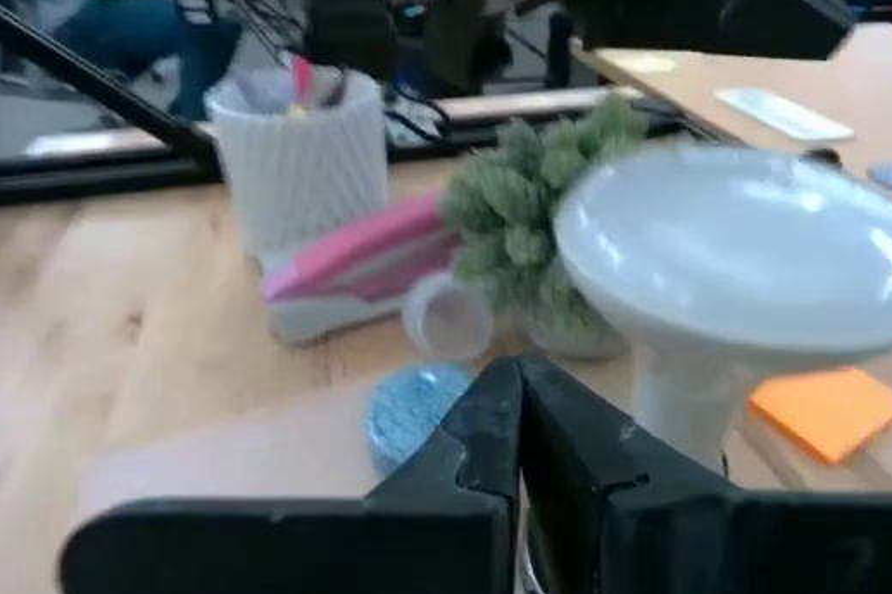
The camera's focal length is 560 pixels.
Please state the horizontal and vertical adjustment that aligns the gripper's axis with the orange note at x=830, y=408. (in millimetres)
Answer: 192 to the right, 116 down
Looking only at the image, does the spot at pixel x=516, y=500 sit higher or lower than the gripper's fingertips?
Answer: lower
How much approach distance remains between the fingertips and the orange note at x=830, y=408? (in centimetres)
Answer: 17.1
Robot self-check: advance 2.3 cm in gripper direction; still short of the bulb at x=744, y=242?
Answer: yes
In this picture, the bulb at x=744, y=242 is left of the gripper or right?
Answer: right
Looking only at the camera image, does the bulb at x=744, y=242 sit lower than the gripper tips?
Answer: no
